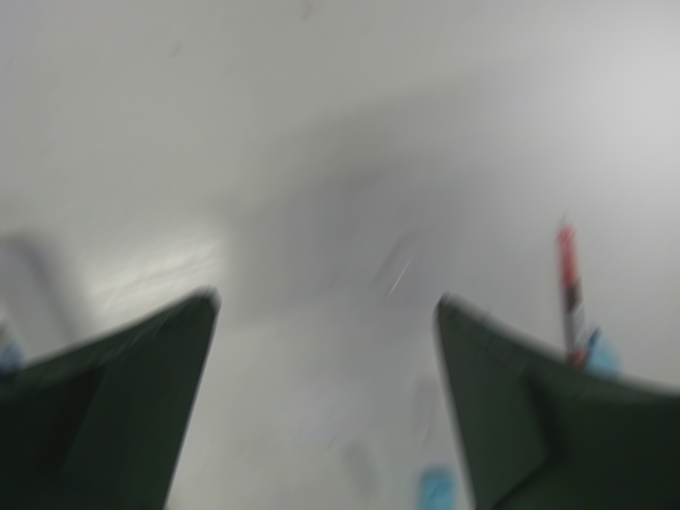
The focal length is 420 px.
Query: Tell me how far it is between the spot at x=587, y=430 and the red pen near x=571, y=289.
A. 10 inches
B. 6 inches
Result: A
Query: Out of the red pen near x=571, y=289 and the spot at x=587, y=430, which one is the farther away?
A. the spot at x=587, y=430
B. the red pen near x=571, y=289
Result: B
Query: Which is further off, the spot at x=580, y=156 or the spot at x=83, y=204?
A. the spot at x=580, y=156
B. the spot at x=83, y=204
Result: A
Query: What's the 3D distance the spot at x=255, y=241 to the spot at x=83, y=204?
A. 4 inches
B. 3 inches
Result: A
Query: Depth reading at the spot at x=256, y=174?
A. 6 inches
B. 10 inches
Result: B
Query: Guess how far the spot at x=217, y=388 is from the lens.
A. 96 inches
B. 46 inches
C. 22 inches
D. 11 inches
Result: D
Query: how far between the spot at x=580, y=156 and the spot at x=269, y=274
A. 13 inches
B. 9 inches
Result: B
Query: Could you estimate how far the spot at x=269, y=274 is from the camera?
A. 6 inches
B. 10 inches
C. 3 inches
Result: B
